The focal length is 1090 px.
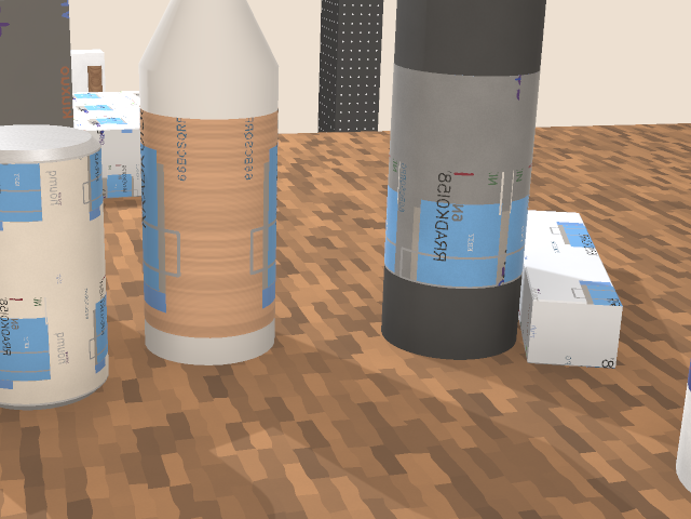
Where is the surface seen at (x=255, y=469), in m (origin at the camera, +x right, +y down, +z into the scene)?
(-0.038, 0.088, 0.460)

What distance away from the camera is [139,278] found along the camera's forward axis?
688mm

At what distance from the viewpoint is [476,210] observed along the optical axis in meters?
0.56

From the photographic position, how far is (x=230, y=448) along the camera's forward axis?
0.48m

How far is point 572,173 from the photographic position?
1.01 metres

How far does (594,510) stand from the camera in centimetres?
43.8

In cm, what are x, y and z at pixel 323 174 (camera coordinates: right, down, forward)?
(-2.0, -7.5, 97.3)

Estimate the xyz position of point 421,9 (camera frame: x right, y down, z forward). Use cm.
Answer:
(3.7, -12.3, 53.6)

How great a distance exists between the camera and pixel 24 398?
0.50m

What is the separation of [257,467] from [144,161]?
0.570 feet

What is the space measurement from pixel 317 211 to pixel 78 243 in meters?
0.38

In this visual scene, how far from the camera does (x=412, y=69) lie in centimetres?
54.8

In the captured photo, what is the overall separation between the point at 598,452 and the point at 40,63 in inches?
13.95

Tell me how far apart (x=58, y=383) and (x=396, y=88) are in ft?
0.73

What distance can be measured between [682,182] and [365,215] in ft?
1.08

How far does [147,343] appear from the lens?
0.58 m

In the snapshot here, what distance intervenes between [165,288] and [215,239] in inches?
1.51

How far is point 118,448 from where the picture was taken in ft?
1.56
